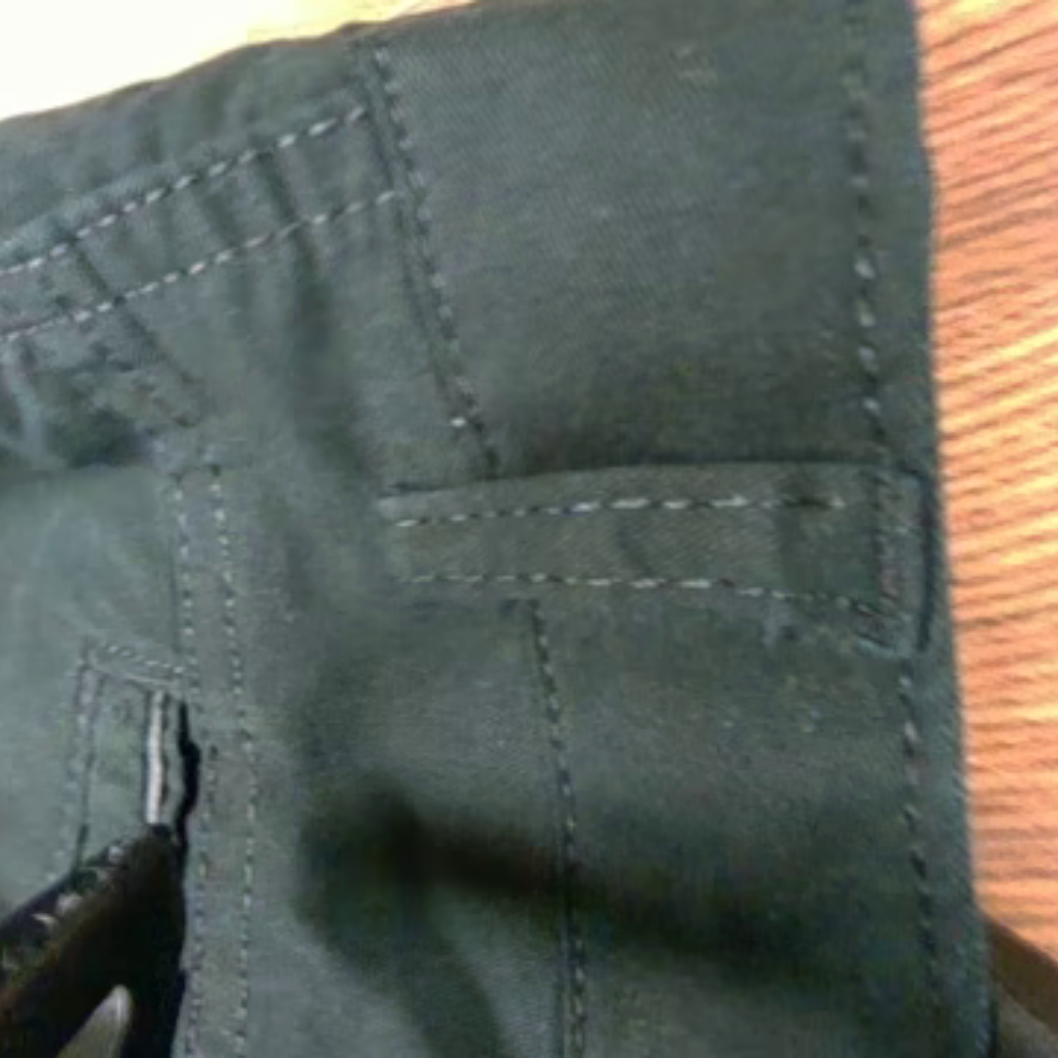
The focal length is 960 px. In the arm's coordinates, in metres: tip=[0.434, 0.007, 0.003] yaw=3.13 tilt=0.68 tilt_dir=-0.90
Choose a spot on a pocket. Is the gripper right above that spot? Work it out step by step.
Pocket: at (592, 545)
Going straight down, the gripper lands at: (518, 876)
Offset right in the image ≈ 0.016 m
Offset up in the image ≈ 0.032 m
Image right, in the arm's axes = (cos(yaw), sin(yaw)) = (cos(3.13), sin(3.13)) = (-1.000, 0.012)
Image up, in the arm's axes = (-sin(yaw), cos(yaw)) = (-0.012, -1.000)
Move = offset right × image right + offset up × image up = 0.016 × (-1.000, 0.012) + 0.032 × (-0.012, -1.000) = (-0.016, -0.032) m
Goal = tip + move = (0.434, 0.007) + (-0.016, -0.032) = (0.418, -0.025) m
Distance to move = √((-0.016)² + (-0.032)²) = 0.036 m
Lined up (within 0.02 m)? 0.036 ≥ 0.02, so no
